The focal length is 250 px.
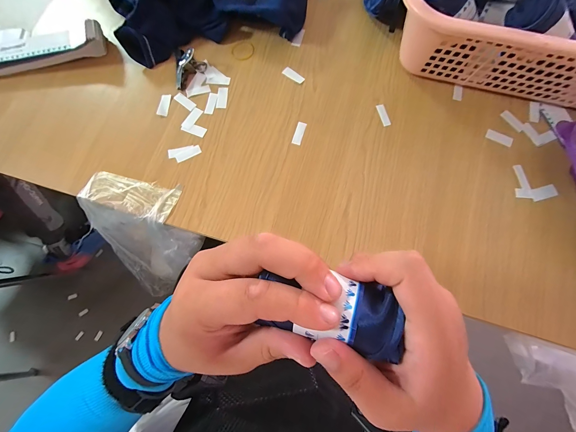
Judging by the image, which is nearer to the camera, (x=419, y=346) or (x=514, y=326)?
(x=419, y=346)

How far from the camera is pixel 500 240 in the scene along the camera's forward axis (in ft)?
1.024

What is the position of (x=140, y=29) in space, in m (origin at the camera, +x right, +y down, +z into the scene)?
(-0.200, -0.254, 0.346)

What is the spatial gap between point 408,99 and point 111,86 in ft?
1.410

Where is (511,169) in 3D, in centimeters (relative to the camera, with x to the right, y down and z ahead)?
(29.4, -6.1, 33.4)

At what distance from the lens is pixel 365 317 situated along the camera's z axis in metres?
0.141

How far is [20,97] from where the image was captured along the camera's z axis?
36.8 cm

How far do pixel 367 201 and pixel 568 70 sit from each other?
263 millimetres

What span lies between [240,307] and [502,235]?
341 mm

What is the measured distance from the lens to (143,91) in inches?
14.65

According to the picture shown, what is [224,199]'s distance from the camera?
33.0 centimetres

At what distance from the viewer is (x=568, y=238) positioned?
12.24 inches

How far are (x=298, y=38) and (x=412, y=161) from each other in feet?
0.826

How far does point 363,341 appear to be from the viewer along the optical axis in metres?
0.141

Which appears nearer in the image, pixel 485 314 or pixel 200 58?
pixel 485 314

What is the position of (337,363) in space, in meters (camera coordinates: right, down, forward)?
(0.027, 0.081, 0.139)

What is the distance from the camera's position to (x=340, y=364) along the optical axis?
0.457 feet

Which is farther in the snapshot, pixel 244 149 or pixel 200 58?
pixel 200 58

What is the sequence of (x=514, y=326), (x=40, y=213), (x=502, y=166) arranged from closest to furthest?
(x=514, y=326) → (x=502, y=166) → (x=40, y=213)

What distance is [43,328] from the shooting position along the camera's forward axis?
1.042 m

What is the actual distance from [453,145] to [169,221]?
1.279 feet

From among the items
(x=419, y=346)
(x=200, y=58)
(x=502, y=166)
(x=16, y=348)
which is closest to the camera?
(x=419, y=346)

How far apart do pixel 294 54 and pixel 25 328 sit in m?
1.427
